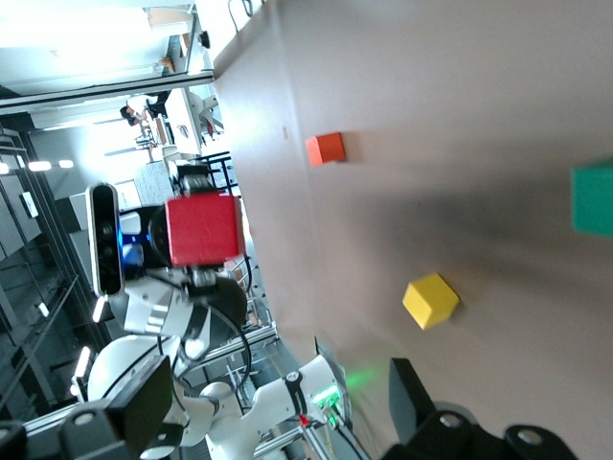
answer left or right: which way must the red block at [205, 222] move to be horizontally centred in the image?
=> right
Which way, left or right, should the red block at [205, 222] be dragged across the image to reach the green block at [592, 179]?
=> right
If the gripper moves 5 cm forward, will its fingertips undershoot the red block at [205, 222]?
=> yes
